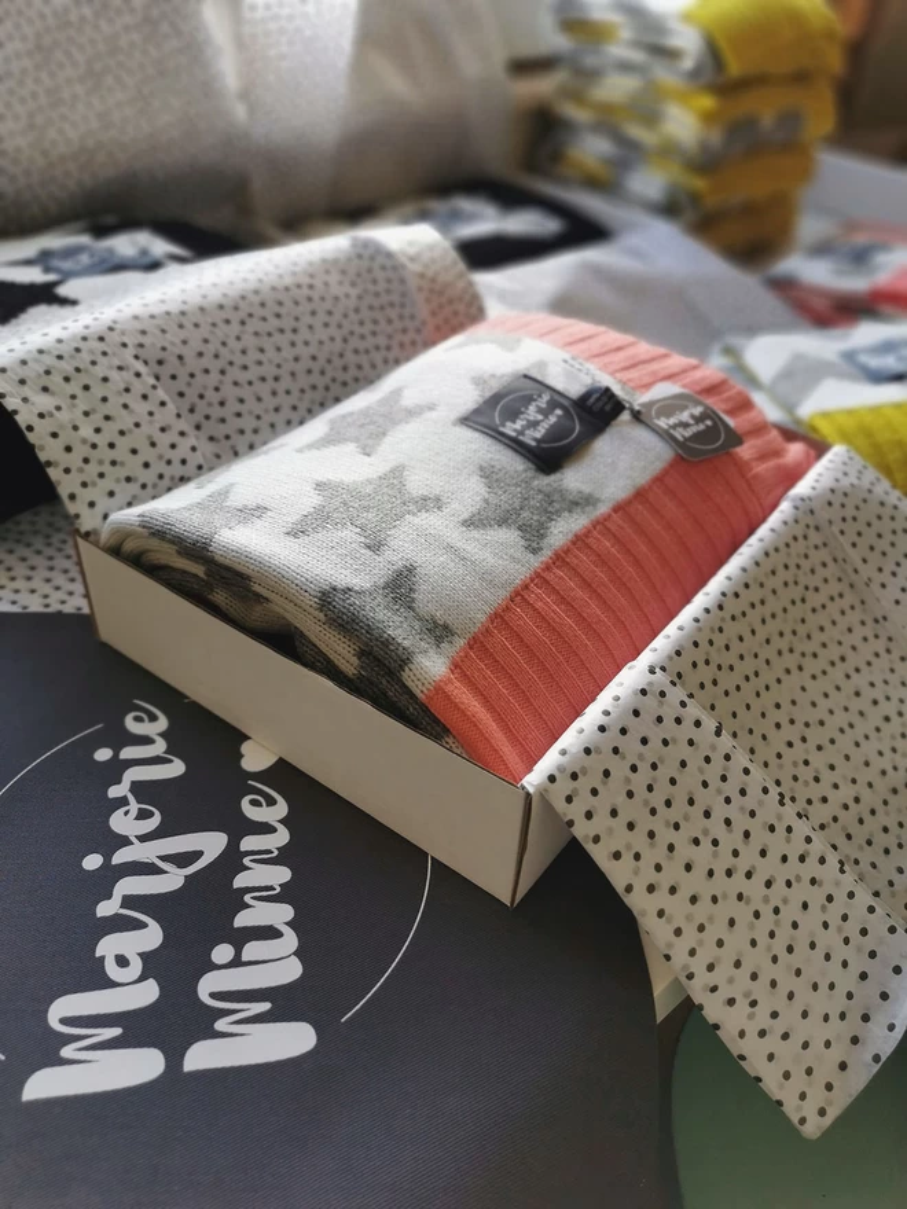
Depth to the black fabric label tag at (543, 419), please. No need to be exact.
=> 70cm.
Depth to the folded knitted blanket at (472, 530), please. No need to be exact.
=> 65cm.
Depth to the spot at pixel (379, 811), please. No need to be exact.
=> 65cm.
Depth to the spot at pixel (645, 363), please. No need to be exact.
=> 76cm.
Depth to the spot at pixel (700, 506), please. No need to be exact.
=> 71cm.
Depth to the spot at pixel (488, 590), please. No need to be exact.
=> 64cm.
